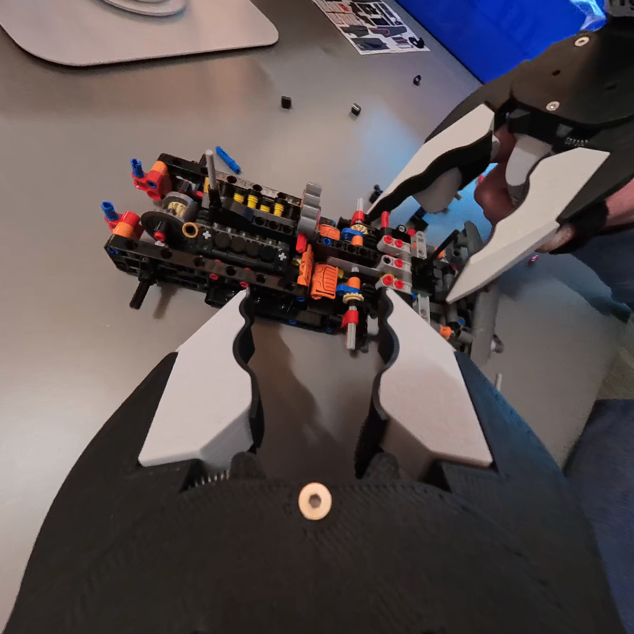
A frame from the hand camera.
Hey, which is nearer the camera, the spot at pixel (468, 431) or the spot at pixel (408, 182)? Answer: The spot at pixel (468, 431), it seems.
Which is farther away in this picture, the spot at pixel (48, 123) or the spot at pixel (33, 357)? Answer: The spot at pixel (48, 123) is deeper.
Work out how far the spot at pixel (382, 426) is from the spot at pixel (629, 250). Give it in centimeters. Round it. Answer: 28 cm or so.
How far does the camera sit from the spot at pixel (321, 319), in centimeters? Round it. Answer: 16 cm or so.
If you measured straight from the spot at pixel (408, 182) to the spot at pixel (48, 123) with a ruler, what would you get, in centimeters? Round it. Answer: That's roughly 24 cm.
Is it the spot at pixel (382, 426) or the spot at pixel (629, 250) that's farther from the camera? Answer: The spot at pixel (629, 250) is more distant.
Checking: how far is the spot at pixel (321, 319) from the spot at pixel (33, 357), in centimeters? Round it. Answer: About 14 cm apart.
